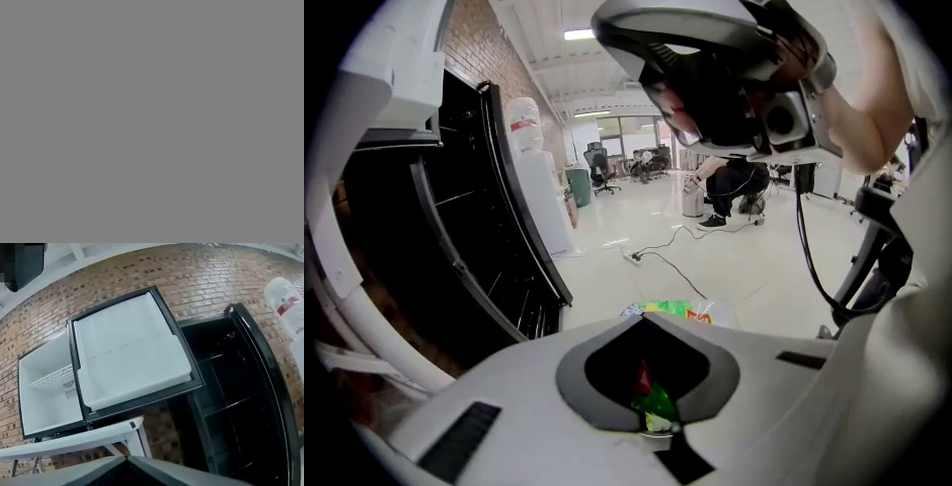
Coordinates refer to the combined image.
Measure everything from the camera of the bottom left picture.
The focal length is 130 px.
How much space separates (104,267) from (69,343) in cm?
124.1

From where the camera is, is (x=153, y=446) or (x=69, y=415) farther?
(x=153, y=446)

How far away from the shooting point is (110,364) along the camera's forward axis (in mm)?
417

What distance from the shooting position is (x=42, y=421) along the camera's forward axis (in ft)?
1.659

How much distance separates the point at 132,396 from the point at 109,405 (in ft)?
0.259

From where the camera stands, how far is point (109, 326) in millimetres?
477

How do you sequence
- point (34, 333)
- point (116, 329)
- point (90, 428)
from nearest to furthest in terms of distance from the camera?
point (90, 428) → point (116, 329) → point (34, 333)

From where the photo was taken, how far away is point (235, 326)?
22.22 inches

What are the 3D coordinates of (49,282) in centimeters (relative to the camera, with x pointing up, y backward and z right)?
(102.2, -118.2, -112.6)

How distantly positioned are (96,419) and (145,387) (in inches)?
7.17

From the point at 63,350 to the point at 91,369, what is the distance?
335mm

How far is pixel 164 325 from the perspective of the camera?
0.461 metres

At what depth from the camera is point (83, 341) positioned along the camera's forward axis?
0.453m

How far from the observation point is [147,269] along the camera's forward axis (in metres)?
1.203

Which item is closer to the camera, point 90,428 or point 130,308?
point 90,428

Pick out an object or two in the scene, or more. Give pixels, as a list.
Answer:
- tall black cabinet [240,402]

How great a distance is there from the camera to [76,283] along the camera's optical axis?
45.67 inches

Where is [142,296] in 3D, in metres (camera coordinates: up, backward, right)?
(0.279, -0.523, -0.031)
